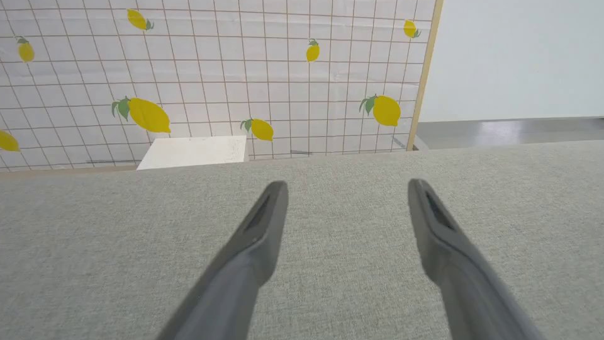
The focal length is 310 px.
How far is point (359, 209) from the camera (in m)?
0.24
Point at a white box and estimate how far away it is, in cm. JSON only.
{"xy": [195, 152], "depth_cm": 72.3}
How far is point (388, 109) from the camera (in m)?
0.84
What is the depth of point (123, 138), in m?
0.74
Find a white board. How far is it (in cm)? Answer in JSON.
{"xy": [564, 35], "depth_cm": 102.0}
